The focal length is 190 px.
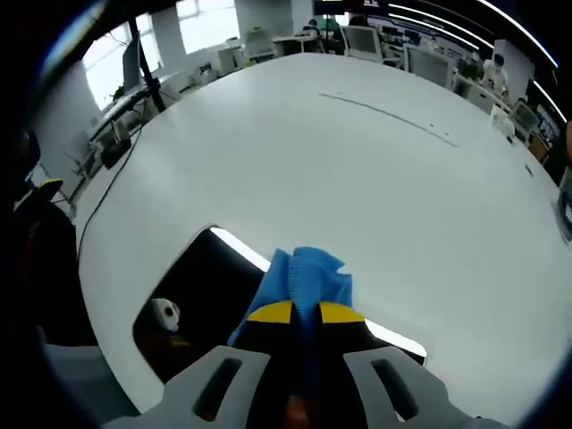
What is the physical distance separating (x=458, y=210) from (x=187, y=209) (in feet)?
1.041

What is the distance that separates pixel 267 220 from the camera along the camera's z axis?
6.81 inches

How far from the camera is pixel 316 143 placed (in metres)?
0.232

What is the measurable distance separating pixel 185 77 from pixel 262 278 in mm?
5178

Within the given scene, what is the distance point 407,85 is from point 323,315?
26.63 inches

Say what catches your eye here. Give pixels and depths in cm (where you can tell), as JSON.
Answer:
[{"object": "blue cloth", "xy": [308, 277], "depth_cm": 11.2}, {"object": "mirror", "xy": [192, 305]}]

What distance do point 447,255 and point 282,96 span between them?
38.9cm

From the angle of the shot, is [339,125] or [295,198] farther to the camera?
[339,125]

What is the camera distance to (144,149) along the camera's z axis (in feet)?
0.953

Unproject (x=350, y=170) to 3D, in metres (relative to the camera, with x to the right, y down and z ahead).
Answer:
(0.060, -0.054, 0.202)

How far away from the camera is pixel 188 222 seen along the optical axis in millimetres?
178

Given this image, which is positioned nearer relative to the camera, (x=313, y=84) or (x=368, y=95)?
(x=368, y=95)

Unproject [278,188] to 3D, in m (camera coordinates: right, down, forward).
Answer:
(-0.020, -0.032, 0.193)

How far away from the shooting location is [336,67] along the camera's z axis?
49.2 cm

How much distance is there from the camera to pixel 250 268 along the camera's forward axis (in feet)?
0.472

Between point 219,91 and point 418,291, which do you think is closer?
point 418,291

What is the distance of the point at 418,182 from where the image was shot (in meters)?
0.189

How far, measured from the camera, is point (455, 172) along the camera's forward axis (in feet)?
0.653
